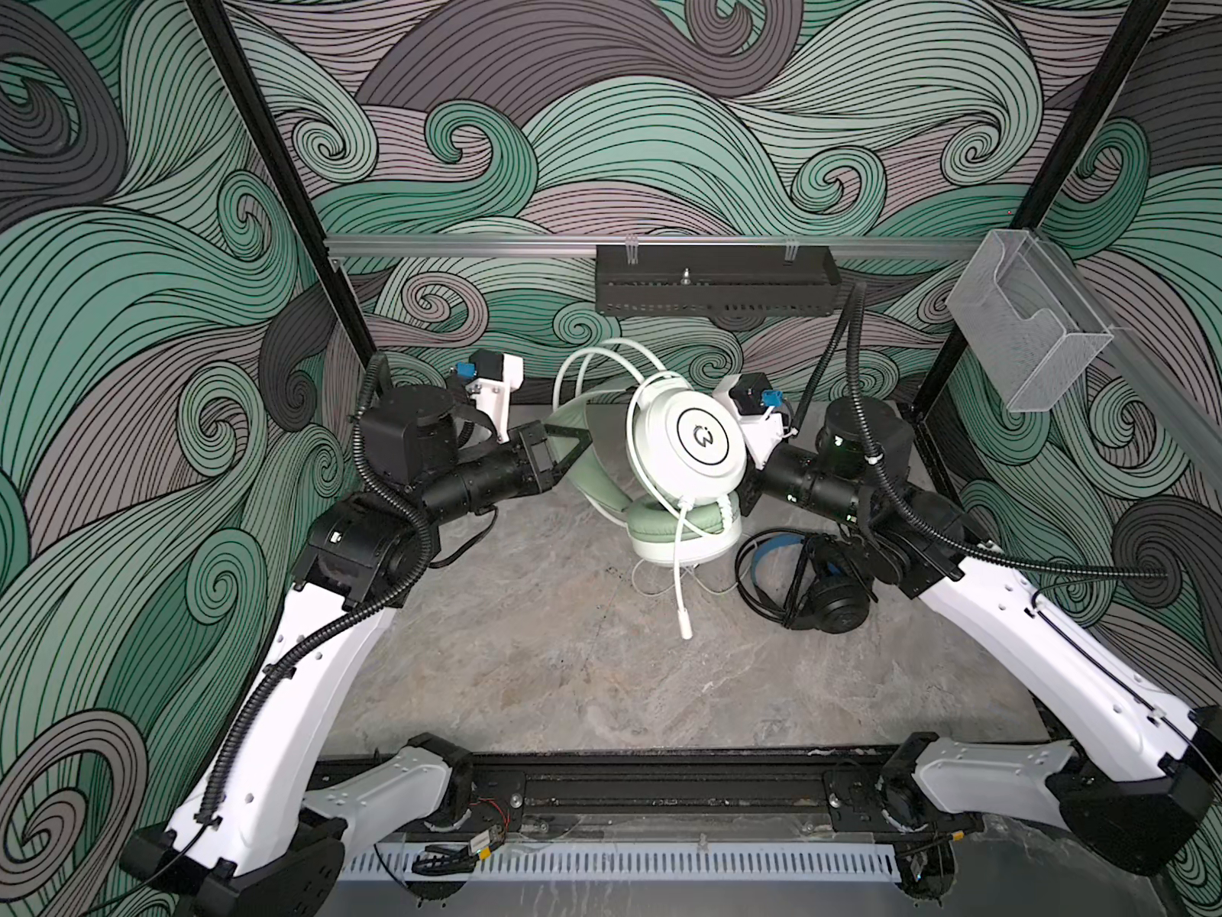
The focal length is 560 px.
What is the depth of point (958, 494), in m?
1.161
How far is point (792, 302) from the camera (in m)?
0.951
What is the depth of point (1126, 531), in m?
0.775
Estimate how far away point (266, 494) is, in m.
0.859
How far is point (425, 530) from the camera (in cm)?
43.6
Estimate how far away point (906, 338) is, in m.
1.179
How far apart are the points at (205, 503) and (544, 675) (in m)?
0.529
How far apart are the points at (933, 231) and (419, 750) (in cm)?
112.8
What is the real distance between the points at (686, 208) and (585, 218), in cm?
17.7
